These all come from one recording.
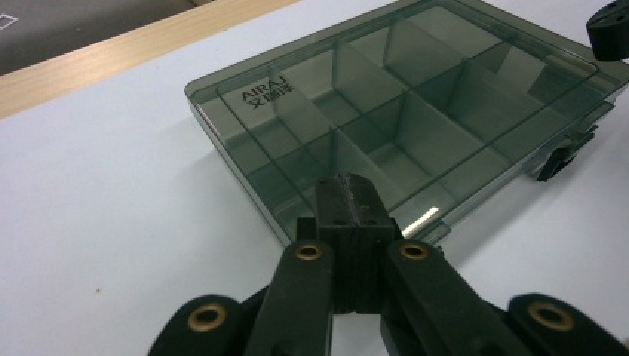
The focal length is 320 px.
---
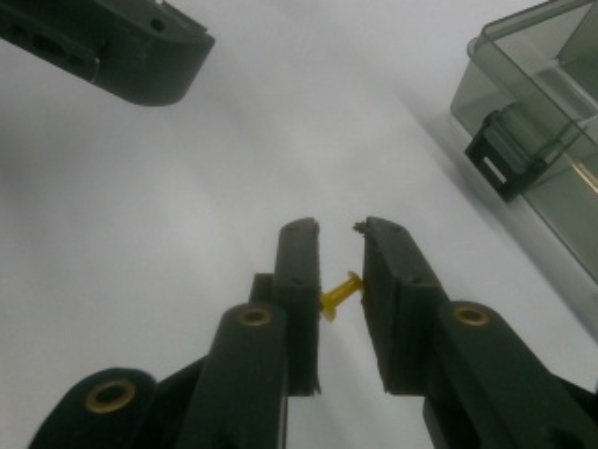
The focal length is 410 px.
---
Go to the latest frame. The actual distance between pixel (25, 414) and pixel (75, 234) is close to 6.2 cm.
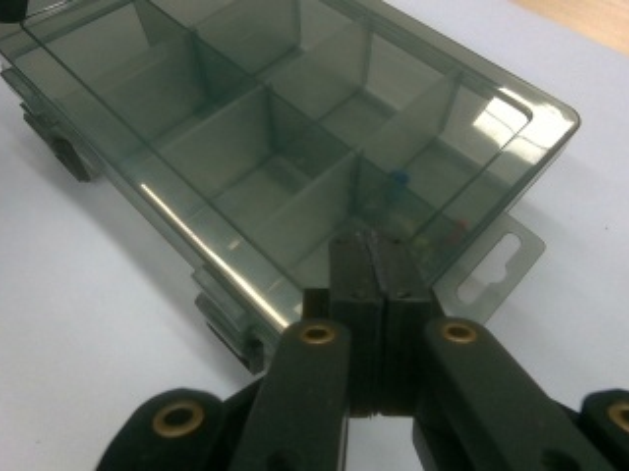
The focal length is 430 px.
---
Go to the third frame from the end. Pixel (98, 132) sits 21.4 cm from the camera.
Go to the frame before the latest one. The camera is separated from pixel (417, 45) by 19.8 cm.
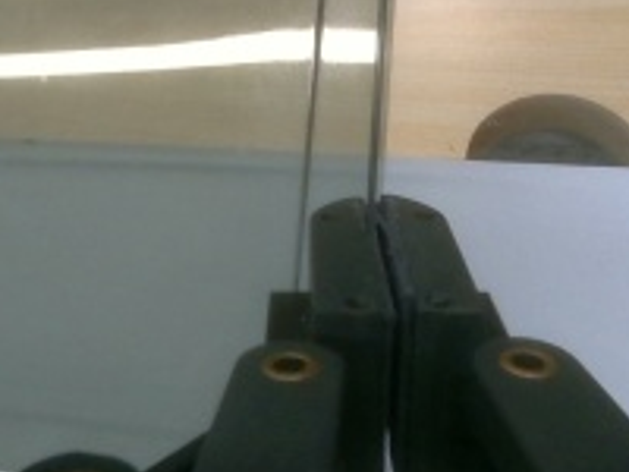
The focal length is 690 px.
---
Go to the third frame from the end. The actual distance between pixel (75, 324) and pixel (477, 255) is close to 14.7 cm.
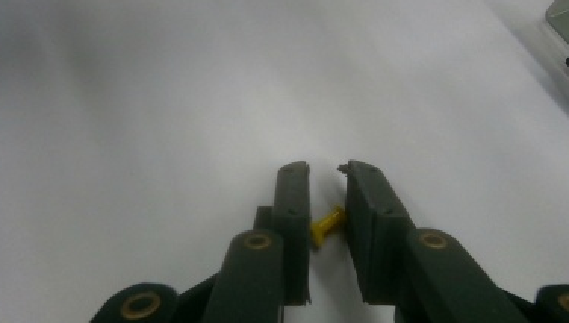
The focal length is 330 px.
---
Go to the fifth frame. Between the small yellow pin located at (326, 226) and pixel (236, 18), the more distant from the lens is pixel (236, 18).
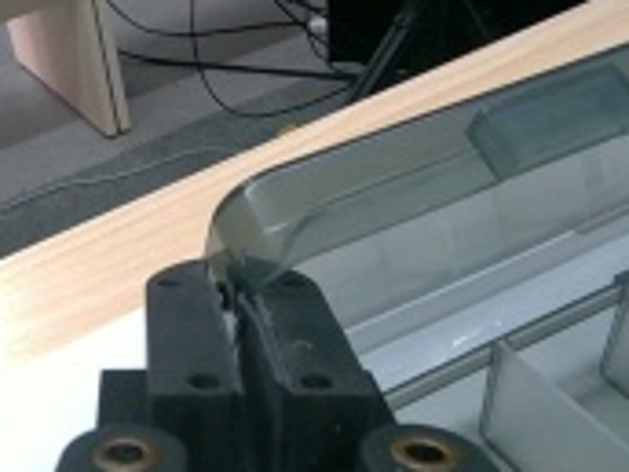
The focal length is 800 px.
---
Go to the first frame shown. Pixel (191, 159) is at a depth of 20.0 cm.
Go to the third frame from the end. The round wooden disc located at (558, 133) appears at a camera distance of 19.7 cm.
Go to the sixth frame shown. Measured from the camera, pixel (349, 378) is 8.0 cm away.
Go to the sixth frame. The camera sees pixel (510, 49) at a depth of 52.5 cm.
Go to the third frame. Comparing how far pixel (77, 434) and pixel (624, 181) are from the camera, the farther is pixel (624, 181).
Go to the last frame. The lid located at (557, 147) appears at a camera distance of 13.2 cm.
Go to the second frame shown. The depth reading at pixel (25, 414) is 13.0 cm.
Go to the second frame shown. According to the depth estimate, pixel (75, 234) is 15.6 cm from the camera.
